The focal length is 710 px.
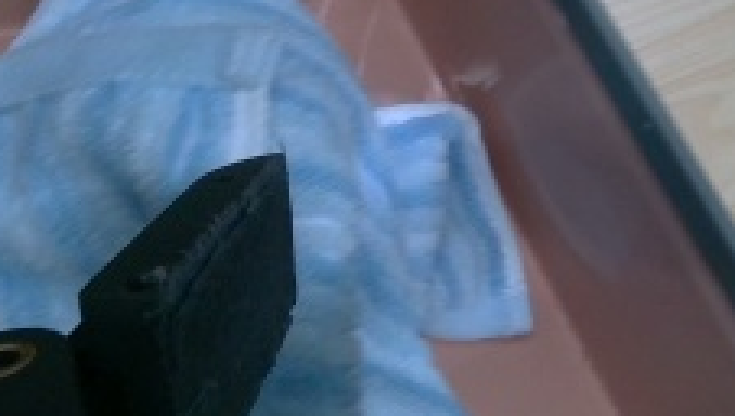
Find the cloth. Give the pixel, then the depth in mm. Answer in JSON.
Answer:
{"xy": [167, 138], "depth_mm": 144}

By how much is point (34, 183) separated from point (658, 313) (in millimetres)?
153

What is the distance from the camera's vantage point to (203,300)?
7.4 centimetres

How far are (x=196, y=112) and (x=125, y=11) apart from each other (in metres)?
0.049

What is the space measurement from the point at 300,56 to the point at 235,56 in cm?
1.6

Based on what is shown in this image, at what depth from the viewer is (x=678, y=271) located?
0.553 feet

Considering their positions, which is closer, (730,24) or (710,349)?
(710,349)

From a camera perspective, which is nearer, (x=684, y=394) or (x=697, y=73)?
(x=684, y=394)

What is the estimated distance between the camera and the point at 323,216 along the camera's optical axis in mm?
138

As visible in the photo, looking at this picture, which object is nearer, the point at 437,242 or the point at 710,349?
the point at 710,349

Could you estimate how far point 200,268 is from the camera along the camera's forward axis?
7.5 cm

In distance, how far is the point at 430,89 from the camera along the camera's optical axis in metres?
0.247

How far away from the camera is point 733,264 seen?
0.494 feet

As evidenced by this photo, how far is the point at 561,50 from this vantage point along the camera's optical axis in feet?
0.582

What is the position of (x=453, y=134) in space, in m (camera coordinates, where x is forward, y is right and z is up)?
(0.213, 0.027, 0.022)

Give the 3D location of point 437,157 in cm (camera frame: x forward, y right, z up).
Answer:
(20.5, 2.1, 1.5)

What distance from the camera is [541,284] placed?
0.755 ft
